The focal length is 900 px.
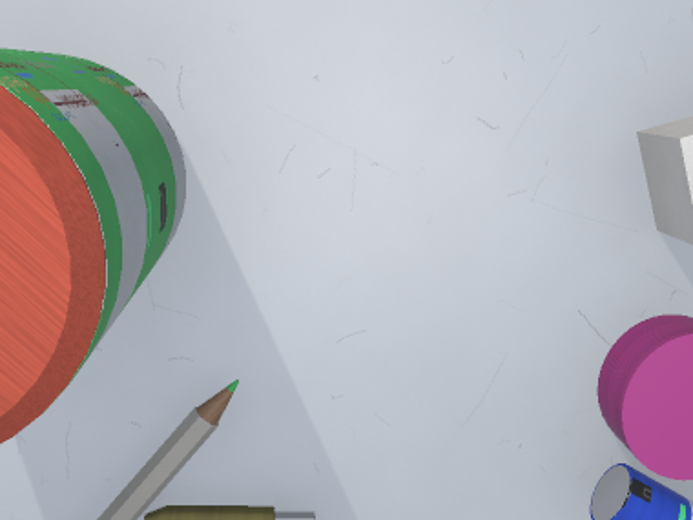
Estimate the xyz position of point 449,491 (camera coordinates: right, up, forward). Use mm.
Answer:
(33, -73, 284)

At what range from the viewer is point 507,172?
0.265 m

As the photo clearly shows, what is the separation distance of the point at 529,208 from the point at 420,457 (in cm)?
8.4

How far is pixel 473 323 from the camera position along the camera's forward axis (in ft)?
0.898

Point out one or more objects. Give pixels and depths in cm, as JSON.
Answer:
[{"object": "cylinder", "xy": [681, 396], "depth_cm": 25.9}]

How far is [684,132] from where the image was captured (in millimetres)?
241

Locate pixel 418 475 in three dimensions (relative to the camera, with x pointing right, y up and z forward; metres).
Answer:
(0.023, -0.067, 0.282)

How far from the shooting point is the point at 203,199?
26.2cm

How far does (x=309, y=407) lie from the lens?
27.6 centimetres

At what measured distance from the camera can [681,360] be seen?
0.257m

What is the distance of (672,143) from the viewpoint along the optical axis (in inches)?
9.46

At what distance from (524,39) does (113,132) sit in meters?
0.130

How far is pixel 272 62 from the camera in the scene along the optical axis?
256 mm
